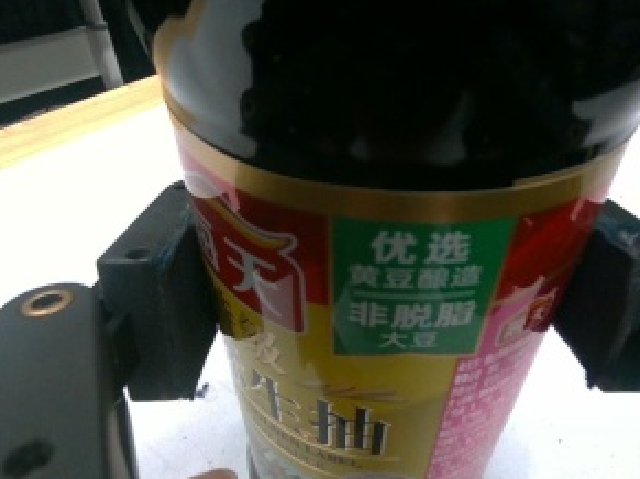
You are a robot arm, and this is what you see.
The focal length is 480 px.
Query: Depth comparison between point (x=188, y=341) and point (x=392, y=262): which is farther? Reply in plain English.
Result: Looks like point (x=188, y=341).
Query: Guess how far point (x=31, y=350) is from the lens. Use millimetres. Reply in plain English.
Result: That's 62 mm.
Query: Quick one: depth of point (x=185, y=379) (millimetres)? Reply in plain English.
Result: About 82 mm from the camera.
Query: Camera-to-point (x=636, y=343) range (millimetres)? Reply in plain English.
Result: 75 mm.
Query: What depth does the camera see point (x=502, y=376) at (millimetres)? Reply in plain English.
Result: About 71 mm.
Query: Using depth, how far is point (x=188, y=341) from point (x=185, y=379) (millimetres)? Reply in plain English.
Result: The distance is about 7 mm.
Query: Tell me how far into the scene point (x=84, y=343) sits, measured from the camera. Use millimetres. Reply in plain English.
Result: Somewhere near 63 mm.
